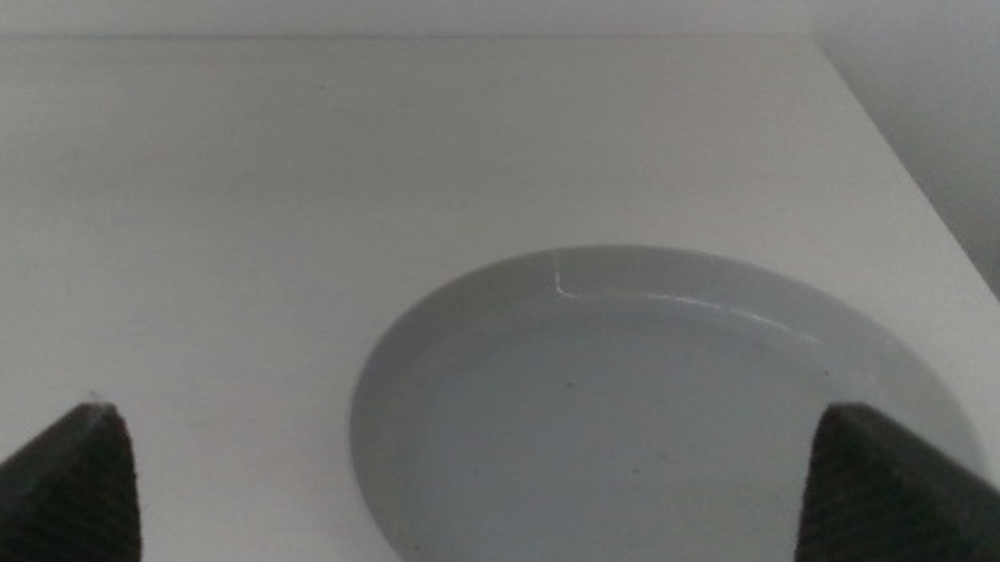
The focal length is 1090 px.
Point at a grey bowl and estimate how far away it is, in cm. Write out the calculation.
Pixel: (667, 427)
Opposite edges: (349, 439), (976, 439)
Size in pixels = 976 - 349 = 627 px
Physical size ~ 18.9 cm
Depth = focal length * physical size / size in pixels = 1090 * 18.9 / 627 = 32.9 cm
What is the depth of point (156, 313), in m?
0.407
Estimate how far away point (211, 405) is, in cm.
36.2
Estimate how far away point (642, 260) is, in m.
0.408
